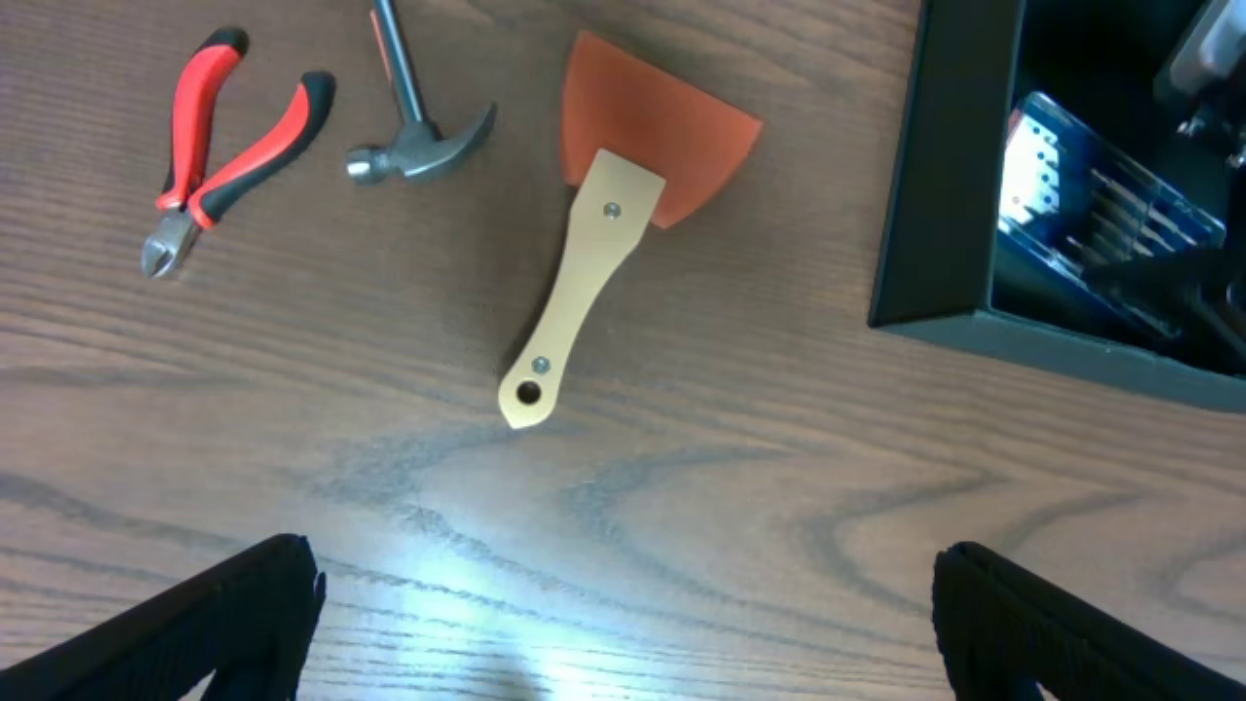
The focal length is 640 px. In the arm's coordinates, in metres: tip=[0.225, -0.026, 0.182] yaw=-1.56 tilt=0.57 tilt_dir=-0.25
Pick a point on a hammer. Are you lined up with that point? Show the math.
Hammer: pixel (421, 156)
Going straight down, the gripper lands at: (555, 463)
Error right in the image ≈ -0.062 m
Error up in the image ≈ 0.133 m
Image right, in the arm's axes = (cos(yaw), sin(yaw)) = (cos(-1.56), sin(-1.56)) = (0.011, -1.000)
Image up, in the arm's axes = (-sin(yaw), cos(yaw)) = (1.000, 0.011)
Move = error right × image right + error up × image up = -0.062 × (0.011, -1.000) + 0.133 × (1.000, 0.011) = (0.132, 0.063) m
New position = tip + move = (0.225, -0.026) + (0.132, 0.063) = (0.357, 0.037) m
Length of the move = √(0.132² + 0.063²) = 0.146 m
Lined up (within 0.02 m)? 0.146 ≥ 0.02, so no
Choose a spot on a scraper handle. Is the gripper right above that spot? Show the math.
Scraper handle: pixel (620, 191)
Going straight down, the gripper lands at: (555, 463)
Error right in the image ≈ 0.024 m
Error up in the image ≈ 0.121 m
Image right, in the arm's axes = (cos(yaw), sin(yaw)) = (cos(-1.56), sin(-1.56)) = (0.011, -1.000)
Image up, in the arm's axes = (-sin(yaw), cos(yaw)) = (1.000, 0.011)
Move = error right × image right + error up × image up = 0.024 × (0.011, -1.000) + 0.121 × (1.000, 0.011) = (0.121, -0.023) m
New position = tip + move = (0.225, -0.026) + (0.121, -0.023) = (0.346, -0.049) m
Length of the move = √(0.121² + (-0.023)²) = 0.123 m
Lined up (within 0.02 m)? 0.123 ≥ 0.02, so no
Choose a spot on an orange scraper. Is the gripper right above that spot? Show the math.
Orange scraper: pixel (659, 139)
Going straight down, the gripper lands at: (555, 463)
Error right in the image ≈ 0.044 m
Error up in the image ≈ 0.150 m
Image right, in the arm's axes = (cos(yaw), sin(yaw)) = (cos(-1.56), sin(-1.56)) = (0.011, -1.000)
Image up, in the arm's axes = (-sin(yaw), cos(yaw)) = (1.000, 0.011)
Move = error right × image right + error up × image up = 0.044 × (0.011, -1.000) + 0.150 × (1.000, 0.011) = (0.150, -0.042) m
New position = tip + move = (0.225, -0.026) + (0.150, -0.042) = (0.375, -0.068) m
Length of the move = √(0.150² + (-0.042)²) = 0.156 m
Lined up (within 0.02 m)? 0.156 ≥ 0.02, so no
